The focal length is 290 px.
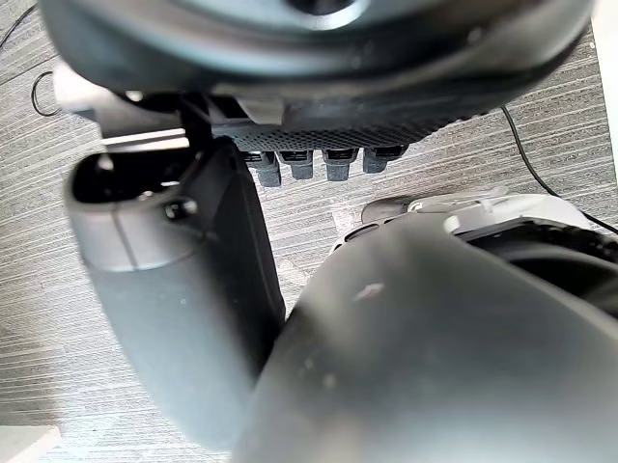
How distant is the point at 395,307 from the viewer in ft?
0.255

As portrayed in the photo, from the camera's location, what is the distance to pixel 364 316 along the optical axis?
0.077 m

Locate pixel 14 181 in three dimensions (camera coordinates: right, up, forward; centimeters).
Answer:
(-81.6, 14.2, 77.2)

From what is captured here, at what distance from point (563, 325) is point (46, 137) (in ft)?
3.318

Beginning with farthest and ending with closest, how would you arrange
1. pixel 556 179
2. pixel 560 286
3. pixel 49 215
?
pixel 49 215, pixel 556 179, pixel 560 286

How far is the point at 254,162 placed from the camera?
0.404 ft

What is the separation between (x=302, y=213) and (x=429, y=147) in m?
0.288

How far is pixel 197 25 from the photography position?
0.040m

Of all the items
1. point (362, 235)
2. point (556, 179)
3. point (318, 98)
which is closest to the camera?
point (318, 98)

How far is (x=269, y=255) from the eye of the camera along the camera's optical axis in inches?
3.08

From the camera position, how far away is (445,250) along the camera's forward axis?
0.100 metres

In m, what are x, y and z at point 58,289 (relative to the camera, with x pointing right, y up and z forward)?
(-0.718, -0.155, 0.806)

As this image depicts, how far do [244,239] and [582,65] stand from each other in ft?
2.424

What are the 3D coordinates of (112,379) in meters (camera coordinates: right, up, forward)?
(-0.577, -0.413, 0.823)

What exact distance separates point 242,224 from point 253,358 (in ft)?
0.099

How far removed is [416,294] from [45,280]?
1078 millimetres

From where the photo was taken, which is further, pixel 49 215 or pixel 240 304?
pixel 49 215

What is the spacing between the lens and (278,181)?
0.479 ft

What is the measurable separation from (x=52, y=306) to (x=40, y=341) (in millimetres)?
154

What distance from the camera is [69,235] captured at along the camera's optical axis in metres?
0.759

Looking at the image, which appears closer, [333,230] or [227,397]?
[227,397]

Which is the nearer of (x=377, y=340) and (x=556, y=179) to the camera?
(x=377, y=340)

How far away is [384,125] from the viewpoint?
0.066 metres
